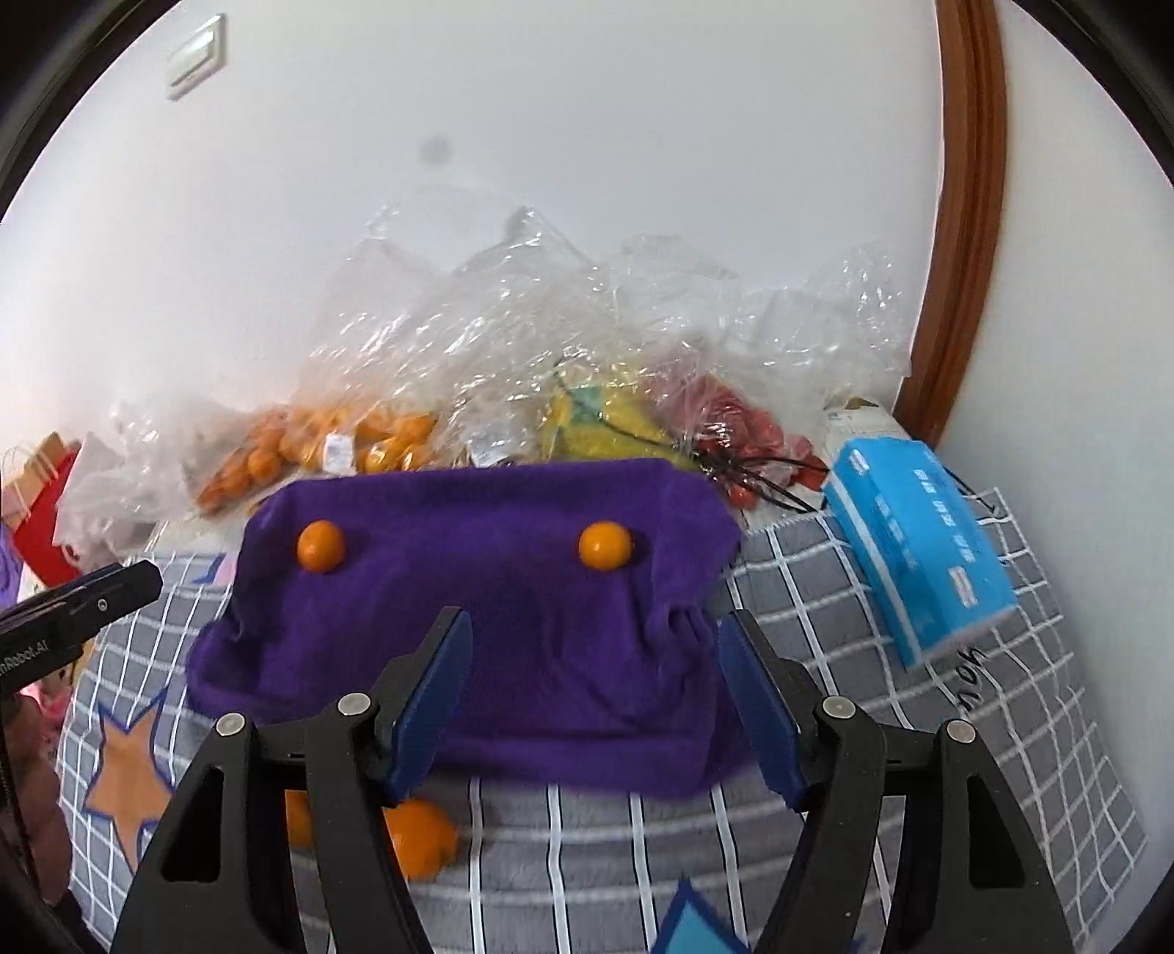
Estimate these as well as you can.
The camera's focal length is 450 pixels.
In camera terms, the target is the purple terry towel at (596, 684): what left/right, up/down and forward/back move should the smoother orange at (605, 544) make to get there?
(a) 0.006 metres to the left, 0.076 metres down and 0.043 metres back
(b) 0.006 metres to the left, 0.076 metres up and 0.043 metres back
a
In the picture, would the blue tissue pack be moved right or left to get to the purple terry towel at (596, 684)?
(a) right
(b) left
b
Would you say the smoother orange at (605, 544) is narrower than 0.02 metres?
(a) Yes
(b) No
b
